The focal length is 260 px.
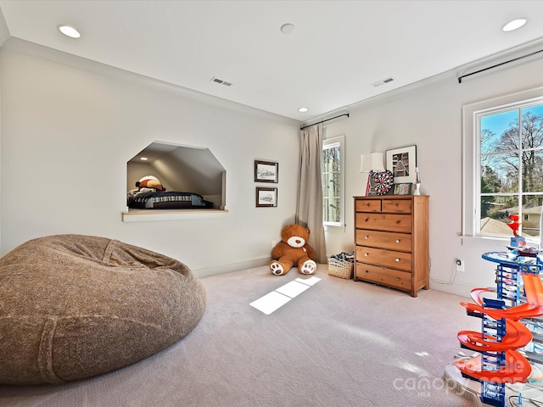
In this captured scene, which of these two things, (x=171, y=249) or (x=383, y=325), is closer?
(x=383, y=325)

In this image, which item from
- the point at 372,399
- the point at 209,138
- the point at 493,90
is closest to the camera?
the point at 372,399

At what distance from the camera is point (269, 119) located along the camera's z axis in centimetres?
423

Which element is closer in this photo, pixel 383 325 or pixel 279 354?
pixel 279 354

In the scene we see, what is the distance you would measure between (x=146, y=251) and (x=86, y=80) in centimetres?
188

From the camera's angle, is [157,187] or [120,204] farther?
[157,187]

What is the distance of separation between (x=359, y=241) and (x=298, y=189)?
5.16 feet

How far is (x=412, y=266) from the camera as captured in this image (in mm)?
2811

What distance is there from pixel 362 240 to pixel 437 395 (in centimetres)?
203

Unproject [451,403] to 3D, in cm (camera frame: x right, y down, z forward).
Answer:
(92, 102, 133)

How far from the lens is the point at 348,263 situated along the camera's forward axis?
11.4ft

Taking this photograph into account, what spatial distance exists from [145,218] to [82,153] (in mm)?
919

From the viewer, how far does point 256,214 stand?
13.4 ft

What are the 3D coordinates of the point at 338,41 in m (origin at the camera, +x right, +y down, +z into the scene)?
(0.59, -1.42, 2.30)

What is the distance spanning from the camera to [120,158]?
9.60 feet

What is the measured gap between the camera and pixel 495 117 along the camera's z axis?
266 centimetres

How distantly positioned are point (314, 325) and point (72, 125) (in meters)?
3.01

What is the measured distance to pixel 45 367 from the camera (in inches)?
52.7

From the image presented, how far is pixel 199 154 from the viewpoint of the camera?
381cm

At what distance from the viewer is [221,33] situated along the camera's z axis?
7.19 feet

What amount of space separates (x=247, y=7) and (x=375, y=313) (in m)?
2.72

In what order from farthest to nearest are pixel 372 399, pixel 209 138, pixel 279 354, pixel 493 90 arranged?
1. pixel 209 138
2. pixel 493 90
3. pixel 279 354
4. pixel 372 399

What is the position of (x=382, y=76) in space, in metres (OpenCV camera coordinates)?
(1.24, -1.43, 2.94)
